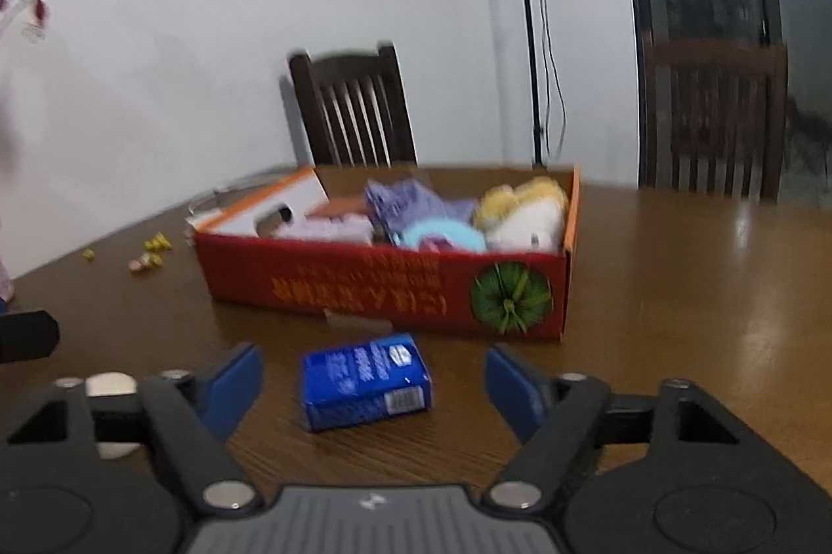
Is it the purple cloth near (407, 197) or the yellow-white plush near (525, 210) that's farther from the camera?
purple cloth
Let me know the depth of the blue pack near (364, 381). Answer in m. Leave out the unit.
0.270
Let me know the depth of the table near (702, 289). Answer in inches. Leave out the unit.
13.4
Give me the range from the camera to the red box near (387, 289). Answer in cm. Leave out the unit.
35.5
